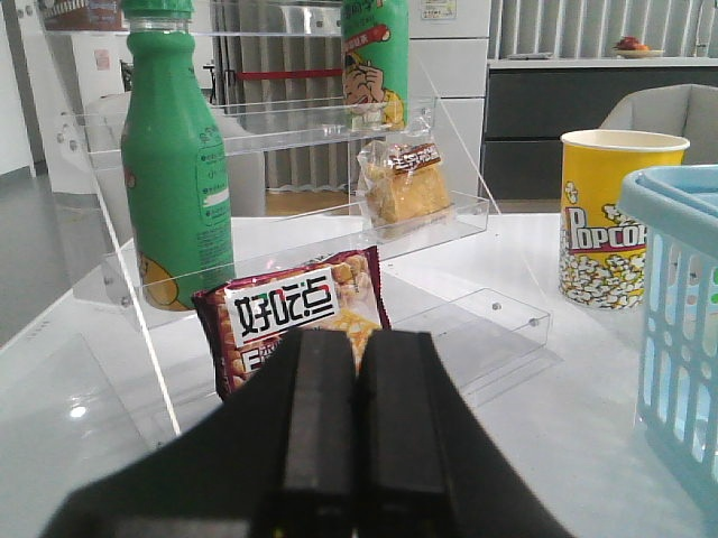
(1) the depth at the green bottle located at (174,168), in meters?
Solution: 0.345
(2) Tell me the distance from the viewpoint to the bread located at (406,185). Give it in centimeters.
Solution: 49.2
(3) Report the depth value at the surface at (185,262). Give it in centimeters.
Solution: 36.7
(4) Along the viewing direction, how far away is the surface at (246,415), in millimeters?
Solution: 82
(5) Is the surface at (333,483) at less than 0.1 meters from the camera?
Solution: Yes.
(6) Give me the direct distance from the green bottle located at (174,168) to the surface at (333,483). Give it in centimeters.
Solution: 30.6
